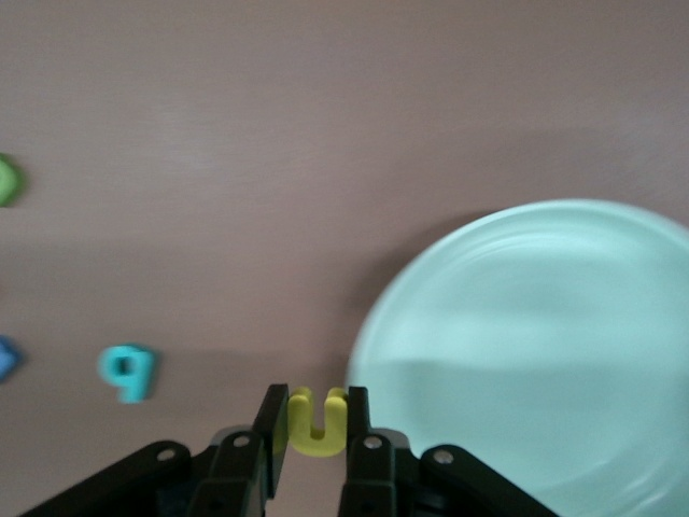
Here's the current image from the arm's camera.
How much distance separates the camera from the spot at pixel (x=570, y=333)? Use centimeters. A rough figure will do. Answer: approximately 22 cm
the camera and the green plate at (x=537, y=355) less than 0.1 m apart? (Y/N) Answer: N
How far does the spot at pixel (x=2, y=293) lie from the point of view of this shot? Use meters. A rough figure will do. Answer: approximately 0.24 m
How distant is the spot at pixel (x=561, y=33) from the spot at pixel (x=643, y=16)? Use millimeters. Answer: approximately 39 mm
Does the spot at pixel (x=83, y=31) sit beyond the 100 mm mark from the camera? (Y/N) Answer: Y
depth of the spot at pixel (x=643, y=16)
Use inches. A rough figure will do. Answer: approximately 8 in
